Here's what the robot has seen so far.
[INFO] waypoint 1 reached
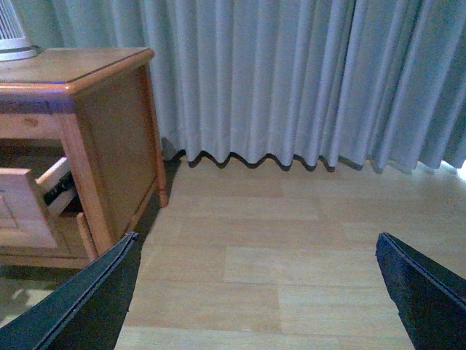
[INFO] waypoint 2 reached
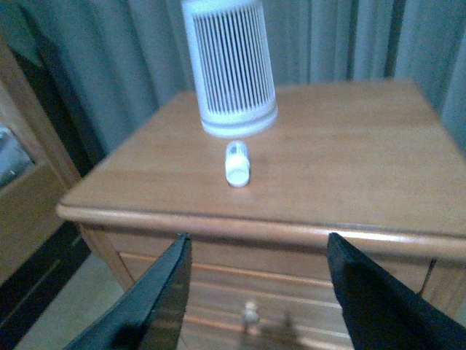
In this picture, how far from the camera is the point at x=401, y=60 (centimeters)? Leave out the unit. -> 60.8
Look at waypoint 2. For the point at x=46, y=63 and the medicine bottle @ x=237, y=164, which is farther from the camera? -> point at x=46, y=63
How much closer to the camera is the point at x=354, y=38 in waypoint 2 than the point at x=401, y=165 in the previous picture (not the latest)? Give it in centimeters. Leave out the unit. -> 60.8
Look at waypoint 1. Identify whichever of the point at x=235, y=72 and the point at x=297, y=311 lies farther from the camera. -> point at x=235, y=72
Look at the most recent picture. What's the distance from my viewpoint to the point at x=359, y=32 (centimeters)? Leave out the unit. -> 59.4
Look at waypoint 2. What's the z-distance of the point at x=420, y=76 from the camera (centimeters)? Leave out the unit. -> 63.1
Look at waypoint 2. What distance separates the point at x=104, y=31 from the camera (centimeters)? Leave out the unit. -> 74.3
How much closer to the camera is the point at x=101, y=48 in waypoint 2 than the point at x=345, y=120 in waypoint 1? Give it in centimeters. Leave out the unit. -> 29.3
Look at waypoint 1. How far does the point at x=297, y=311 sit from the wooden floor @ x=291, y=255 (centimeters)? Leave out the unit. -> 17.5
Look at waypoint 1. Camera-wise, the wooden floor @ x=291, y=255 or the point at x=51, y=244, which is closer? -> point at x=51, y=244
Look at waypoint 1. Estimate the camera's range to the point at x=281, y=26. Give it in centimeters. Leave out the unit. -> 93.7
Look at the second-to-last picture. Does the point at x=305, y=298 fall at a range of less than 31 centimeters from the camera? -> no
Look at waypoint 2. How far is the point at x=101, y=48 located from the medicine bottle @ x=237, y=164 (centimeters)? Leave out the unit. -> 70.3
